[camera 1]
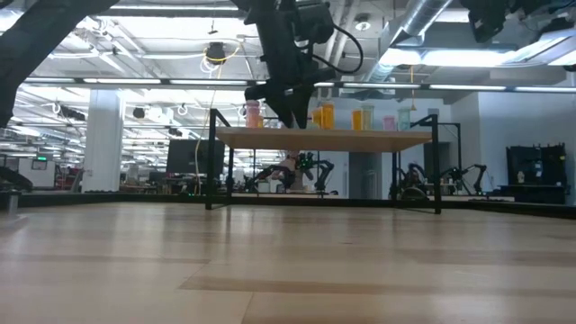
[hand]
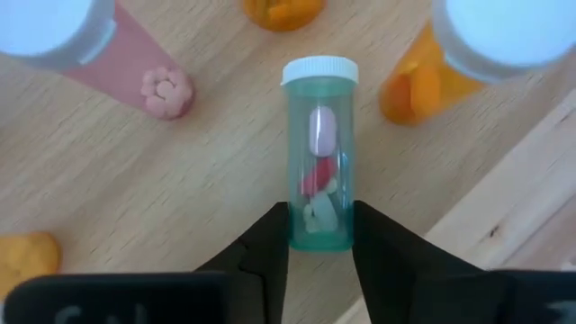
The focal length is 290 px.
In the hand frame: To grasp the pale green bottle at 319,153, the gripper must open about 2.3 centimeters.
